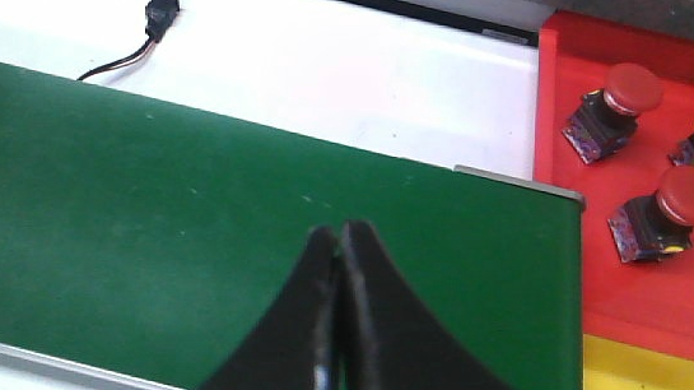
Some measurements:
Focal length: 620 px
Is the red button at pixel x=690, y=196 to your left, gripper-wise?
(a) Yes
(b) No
b
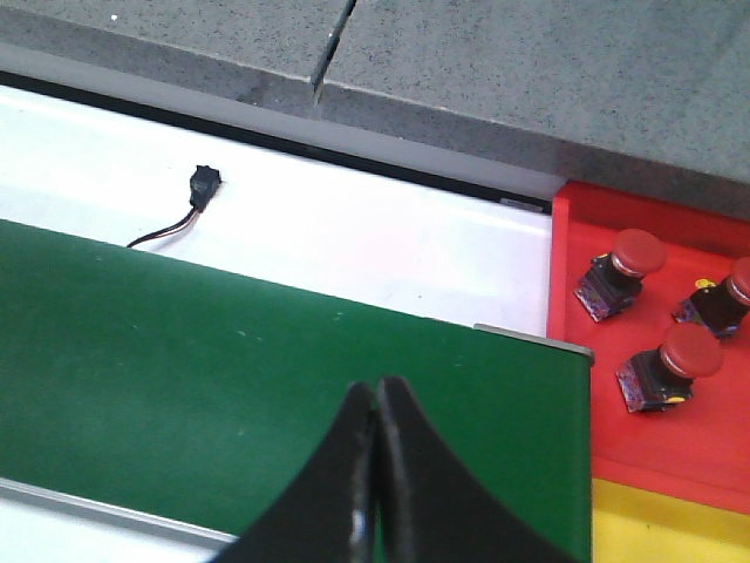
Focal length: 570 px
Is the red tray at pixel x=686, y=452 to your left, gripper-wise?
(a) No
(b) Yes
a
